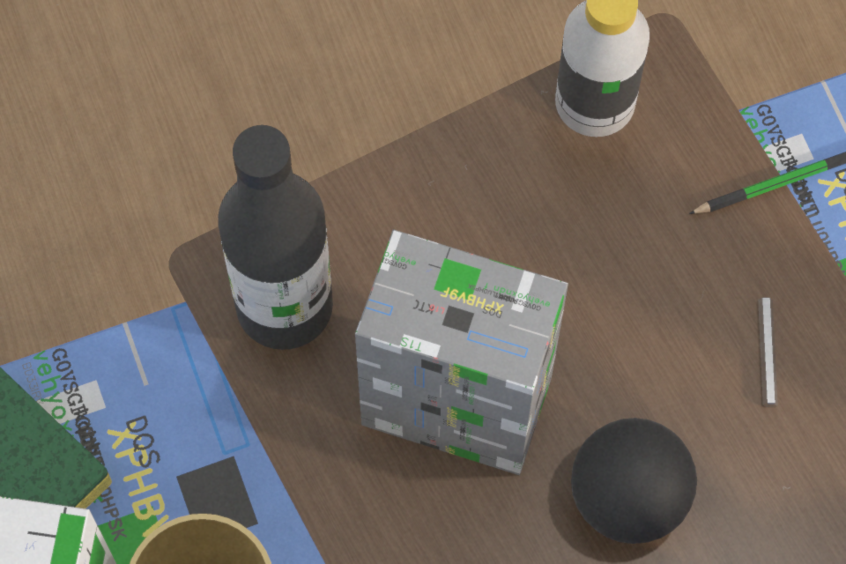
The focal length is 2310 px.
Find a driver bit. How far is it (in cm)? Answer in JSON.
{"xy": [768, 352], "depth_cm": 140.2}
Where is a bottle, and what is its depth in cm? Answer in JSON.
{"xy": [601, 65], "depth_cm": 137.1}
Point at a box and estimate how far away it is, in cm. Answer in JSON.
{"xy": [457, 351], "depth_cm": 123.3}
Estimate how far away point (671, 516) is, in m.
1.318
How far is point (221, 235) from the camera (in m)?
1.286
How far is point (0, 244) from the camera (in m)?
2.424
